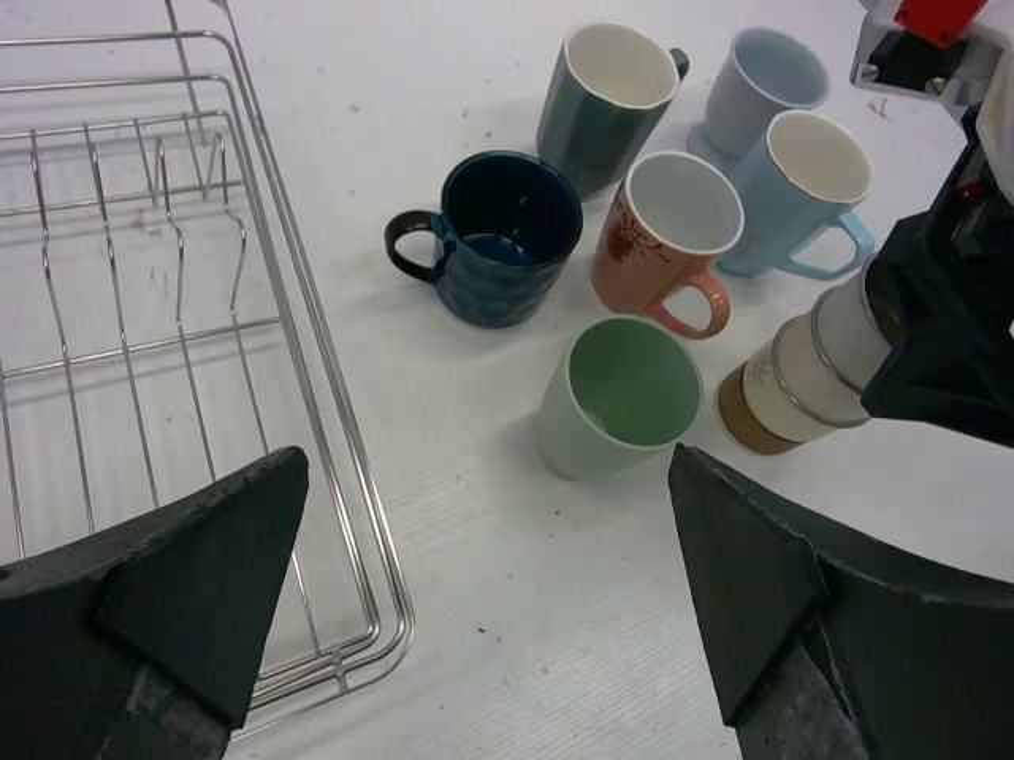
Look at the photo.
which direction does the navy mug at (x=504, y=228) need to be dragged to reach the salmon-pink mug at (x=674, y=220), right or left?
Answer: right
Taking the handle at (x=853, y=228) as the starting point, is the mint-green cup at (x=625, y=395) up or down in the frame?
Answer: down
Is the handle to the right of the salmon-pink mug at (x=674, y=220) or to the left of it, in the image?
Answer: right
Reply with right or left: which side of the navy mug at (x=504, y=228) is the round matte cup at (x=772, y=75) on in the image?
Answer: right
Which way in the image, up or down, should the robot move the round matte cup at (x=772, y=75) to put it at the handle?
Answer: down
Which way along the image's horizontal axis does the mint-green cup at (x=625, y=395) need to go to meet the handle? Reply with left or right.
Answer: right
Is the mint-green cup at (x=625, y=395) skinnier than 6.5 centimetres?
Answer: no
